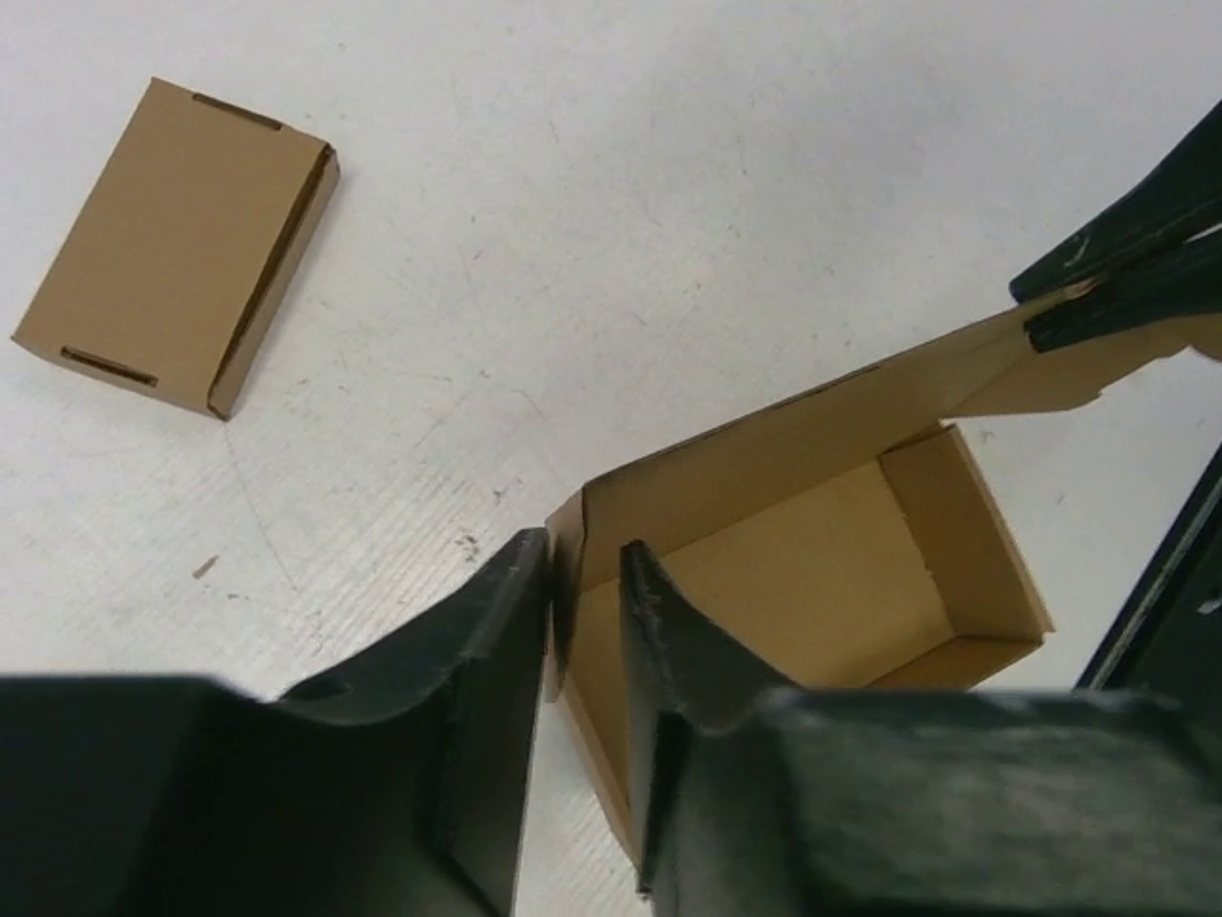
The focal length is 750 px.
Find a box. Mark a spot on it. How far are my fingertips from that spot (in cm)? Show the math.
Where the fingertips would meet: at (581, 553), depth ≈ 14.9 cm
Box: at (163, 287), depth ≈ 30.9 cm
Ahead = object depth - fingertip depth = 30.9 - 14.9 = 16.0 cm
Right of the fingertips ≈ -17.9 cm
Down from the fingertips ≈ -9.2 cm
Distance = √(ahead² + right² + down²) = √(16.0² + (-17.9)² + (-9.2)²) = 25.7 cm
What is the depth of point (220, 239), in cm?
31.6
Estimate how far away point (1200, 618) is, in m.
0.375
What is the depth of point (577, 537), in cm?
13.4
